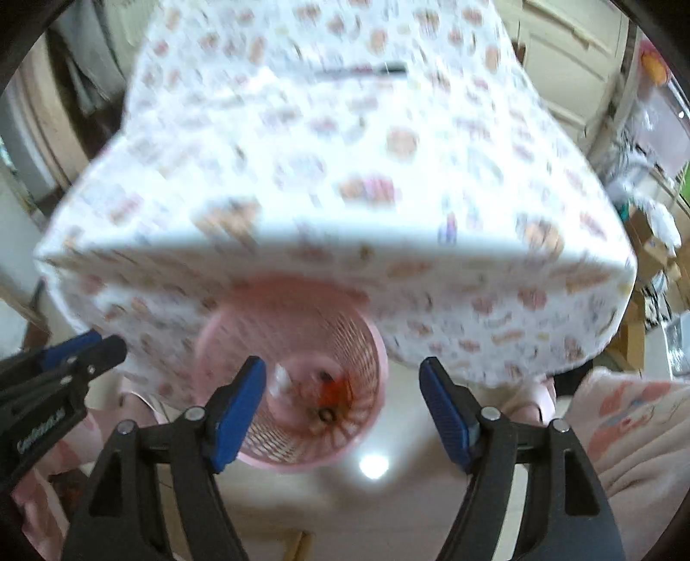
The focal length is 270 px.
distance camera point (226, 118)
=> Depth: 192 millimetres.
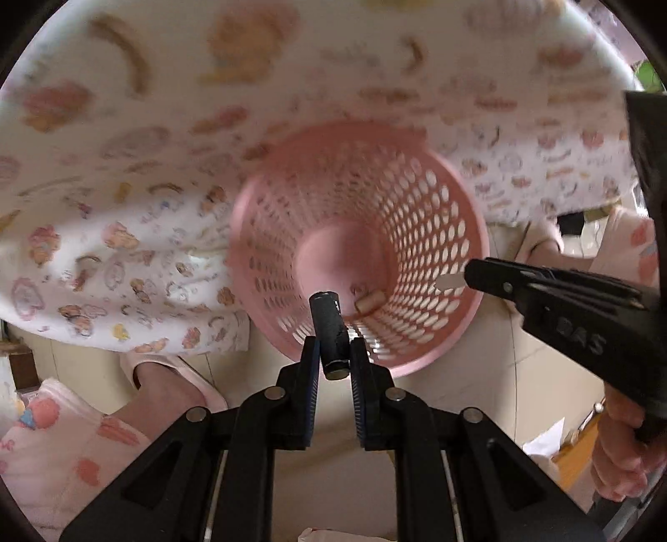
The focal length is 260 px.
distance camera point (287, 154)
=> Depth: 222 millimetres.
